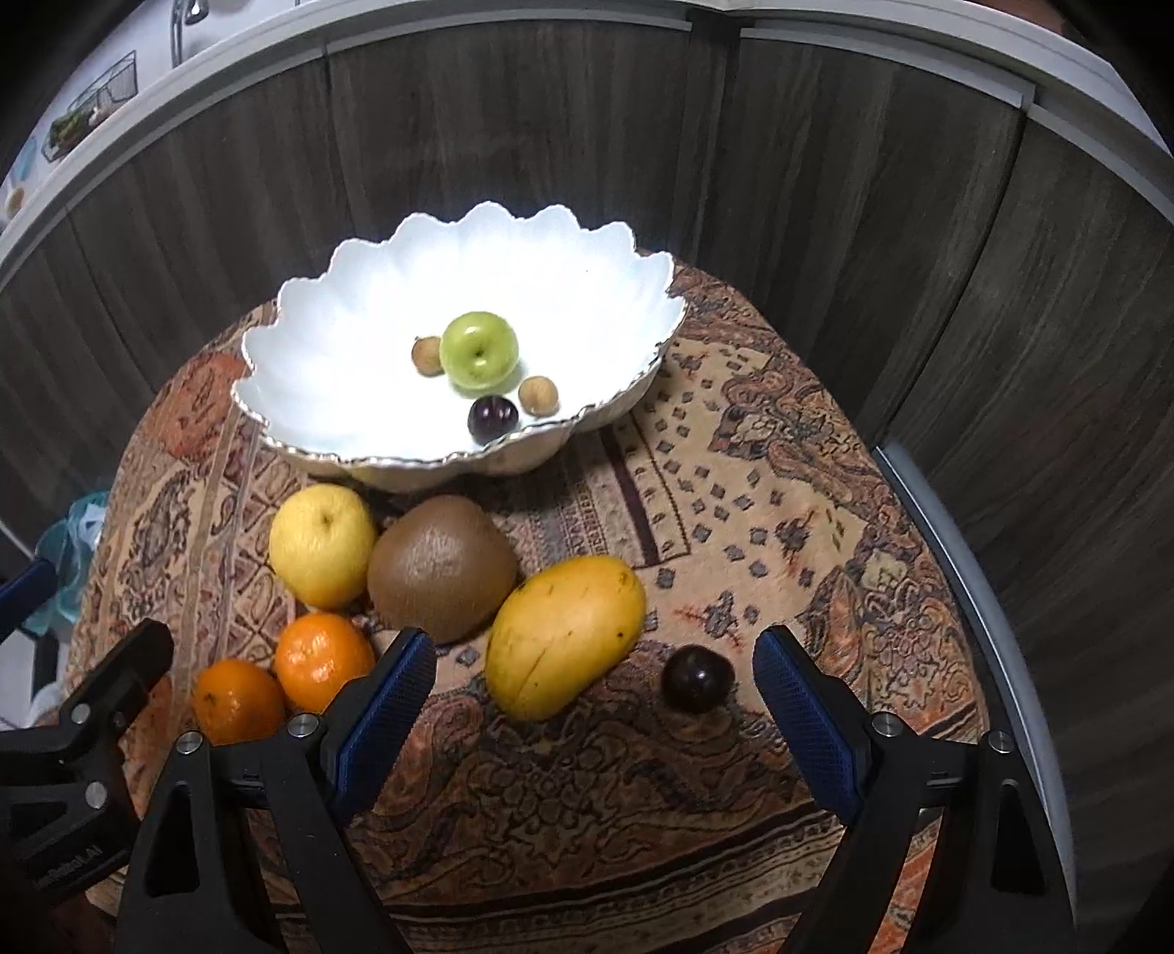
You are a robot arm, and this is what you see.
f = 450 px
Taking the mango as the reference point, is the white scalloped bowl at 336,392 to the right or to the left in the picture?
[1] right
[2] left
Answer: 2
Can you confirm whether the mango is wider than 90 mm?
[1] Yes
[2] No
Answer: 2
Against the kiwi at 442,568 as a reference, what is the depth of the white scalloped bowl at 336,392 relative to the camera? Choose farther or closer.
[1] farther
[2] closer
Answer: 1
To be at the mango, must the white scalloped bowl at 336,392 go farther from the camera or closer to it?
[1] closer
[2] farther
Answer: 1
